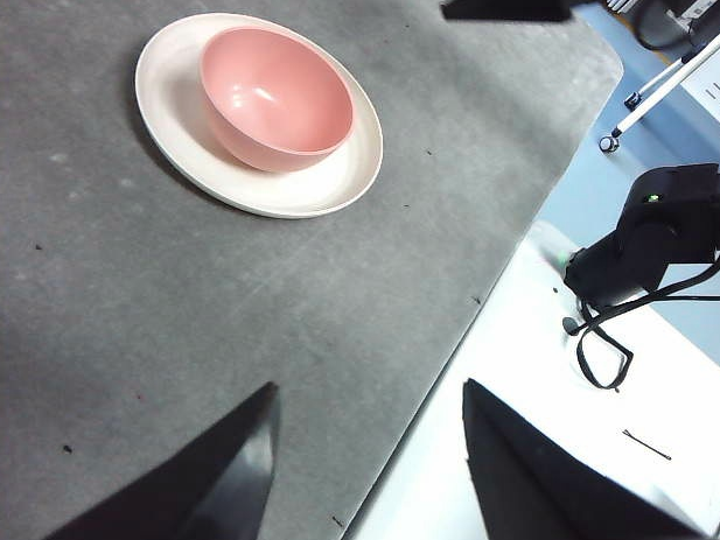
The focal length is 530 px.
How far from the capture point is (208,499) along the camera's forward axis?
0.270ft

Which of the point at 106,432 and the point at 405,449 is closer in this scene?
the point at 106,432

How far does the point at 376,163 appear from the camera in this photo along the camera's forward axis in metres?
0.46

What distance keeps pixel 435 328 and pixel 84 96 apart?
0.32 metres

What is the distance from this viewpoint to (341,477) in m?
0.34

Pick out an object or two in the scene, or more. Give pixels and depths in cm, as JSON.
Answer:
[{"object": "bowl", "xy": [277, 99], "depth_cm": 45.6}]

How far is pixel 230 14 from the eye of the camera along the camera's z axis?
1.504 feet

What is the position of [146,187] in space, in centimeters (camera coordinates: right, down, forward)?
(-15.0, -5.8, 37.8)

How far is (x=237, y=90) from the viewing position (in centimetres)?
43.8

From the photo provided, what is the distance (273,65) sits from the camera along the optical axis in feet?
1.44

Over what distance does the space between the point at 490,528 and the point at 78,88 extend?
0.41 m

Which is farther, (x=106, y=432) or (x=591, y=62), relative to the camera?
(x=591, y=62)

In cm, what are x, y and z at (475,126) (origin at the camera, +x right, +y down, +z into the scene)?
(12.9, -16.0, 58.8)

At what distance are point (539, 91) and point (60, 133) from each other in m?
0.56

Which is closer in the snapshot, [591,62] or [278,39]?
[278,39]

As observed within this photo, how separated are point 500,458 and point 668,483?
47.7 cm

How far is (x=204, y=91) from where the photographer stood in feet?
1.22

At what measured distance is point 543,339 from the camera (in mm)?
480
